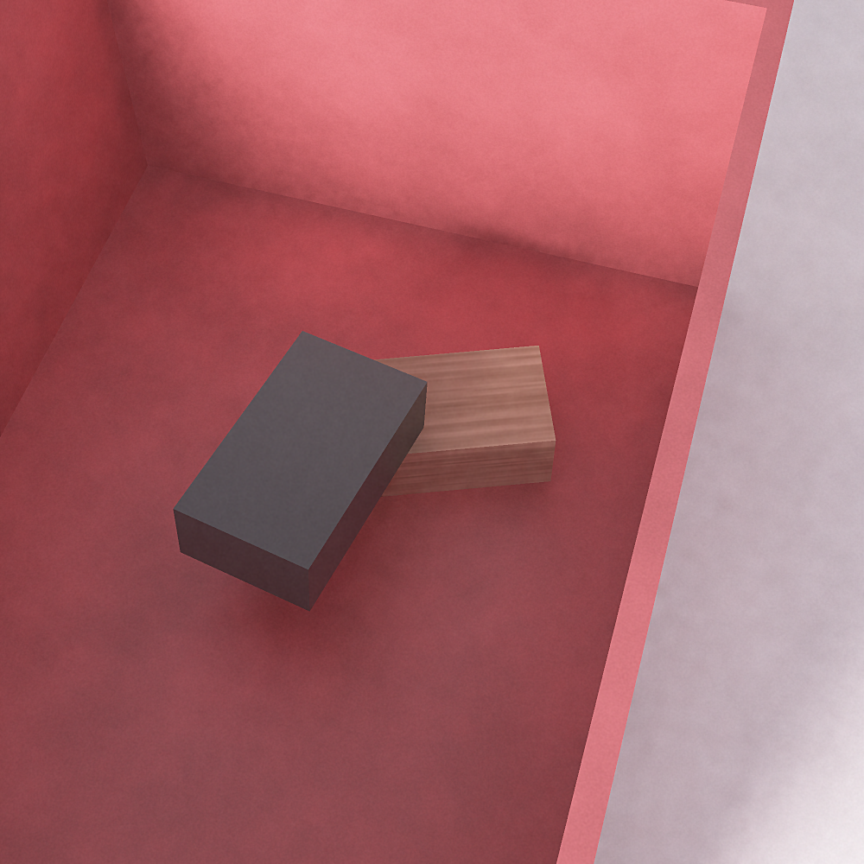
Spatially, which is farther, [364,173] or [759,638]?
[364,173]

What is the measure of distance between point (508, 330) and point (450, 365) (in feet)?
0.199

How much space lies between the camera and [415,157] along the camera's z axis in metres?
0.660

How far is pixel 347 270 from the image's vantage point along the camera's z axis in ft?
2.244

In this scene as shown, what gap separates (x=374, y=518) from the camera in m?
0.610

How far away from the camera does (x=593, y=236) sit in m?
0.669

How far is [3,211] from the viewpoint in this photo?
0.587 metres

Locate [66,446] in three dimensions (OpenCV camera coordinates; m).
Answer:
(-0.161, 0.006, 0.631)

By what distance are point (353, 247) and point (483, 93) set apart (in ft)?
0.369

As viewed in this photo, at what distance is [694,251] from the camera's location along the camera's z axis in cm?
65.8

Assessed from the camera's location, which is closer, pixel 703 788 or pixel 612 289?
pixel 703 788

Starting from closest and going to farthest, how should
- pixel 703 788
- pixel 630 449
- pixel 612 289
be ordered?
pixel 703 788
pixel 630 449
pixel 612 289

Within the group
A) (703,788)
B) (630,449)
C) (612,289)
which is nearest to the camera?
(703,788)

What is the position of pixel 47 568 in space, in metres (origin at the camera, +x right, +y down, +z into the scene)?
(-0.161, 0.057, 0.598)

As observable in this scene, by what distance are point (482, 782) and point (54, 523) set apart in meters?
0.213

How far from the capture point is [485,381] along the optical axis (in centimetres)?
60.8

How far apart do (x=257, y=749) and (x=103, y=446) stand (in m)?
0.160

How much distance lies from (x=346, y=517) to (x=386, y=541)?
0.069 meters

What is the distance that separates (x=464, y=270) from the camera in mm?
684

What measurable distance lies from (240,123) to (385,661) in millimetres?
268

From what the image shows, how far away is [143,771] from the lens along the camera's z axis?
1.804 ft

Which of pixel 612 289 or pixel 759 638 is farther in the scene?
pixel 612 289

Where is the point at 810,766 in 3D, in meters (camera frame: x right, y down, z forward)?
(0.146, 0.129, 0.553)
